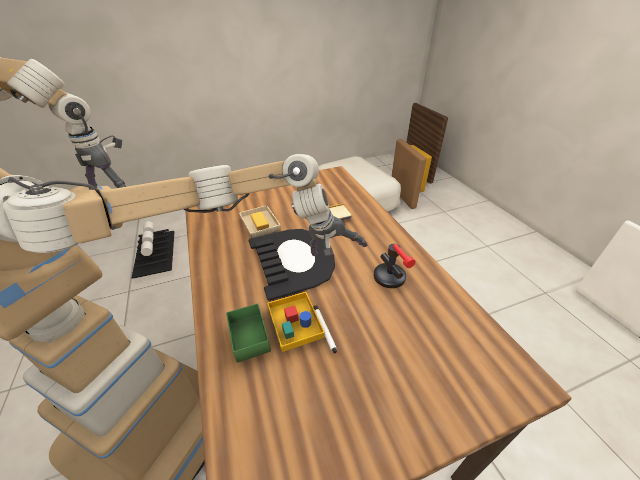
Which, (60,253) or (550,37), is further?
(550,37)

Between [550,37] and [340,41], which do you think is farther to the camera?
[340,41]

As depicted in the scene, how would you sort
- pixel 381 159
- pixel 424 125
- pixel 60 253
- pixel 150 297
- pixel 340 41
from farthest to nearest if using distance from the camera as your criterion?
pixel 381 159 > pixel 424 125 > pixel 340 41 > pixel 150 297 > pixel 60 253

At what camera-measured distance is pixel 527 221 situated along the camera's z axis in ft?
8.38

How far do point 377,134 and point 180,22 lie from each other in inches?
82.03

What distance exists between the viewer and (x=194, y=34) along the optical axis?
7.867 feet

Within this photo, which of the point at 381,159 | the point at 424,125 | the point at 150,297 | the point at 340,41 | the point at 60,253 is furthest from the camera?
the point at 381,159

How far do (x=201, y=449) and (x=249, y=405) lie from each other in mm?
782

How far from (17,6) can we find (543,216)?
3.90m

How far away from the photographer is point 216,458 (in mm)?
633

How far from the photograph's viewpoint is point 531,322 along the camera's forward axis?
5.990 ft

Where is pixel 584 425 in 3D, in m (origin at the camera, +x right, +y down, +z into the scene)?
(1.178, 0.826, 1.397)

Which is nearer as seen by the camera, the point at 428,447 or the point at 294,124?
the point at 428,447

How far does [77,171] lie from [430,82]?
11.152 feet

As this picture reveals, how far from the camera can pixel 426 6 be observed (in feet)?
9.45

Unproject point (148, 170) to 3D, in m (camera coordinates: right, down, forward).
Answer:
(-1.560, -0.632, 2.853)

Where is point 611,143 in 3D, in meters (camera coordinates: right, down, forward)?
(1.768, -0.585, 1.902)

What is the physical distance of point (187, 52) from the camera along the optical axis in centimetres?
244.7

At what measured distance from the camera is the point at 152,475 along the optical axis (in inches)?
43.79

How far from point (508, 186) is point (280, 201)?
218.1cm

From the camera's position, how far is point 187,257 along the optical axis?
91.26 inches

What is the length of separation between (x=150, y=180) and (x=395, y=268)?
2.73 m

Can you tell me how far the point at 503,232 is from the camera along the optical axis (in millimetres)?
2492
